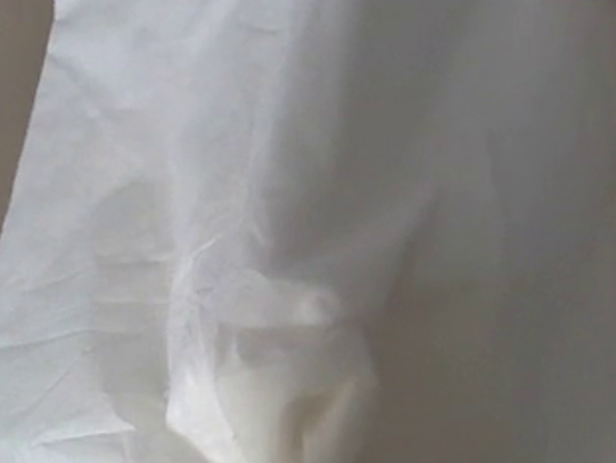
Between the spot at pixel (535, 130) and the spot at pixel (10, 62), the more distant from the lens is the spot at pixel (10, 62).
Comparing the spot at pixel (426, 0) with the spot at pixel (577, 291), the nearer to the camera is the spot at pixel (426, 0).
Comparing the spot at pixel (42, 40) with the spot at pixel (503, 110), the object at greater depth is the spot at pixel (42, 40).
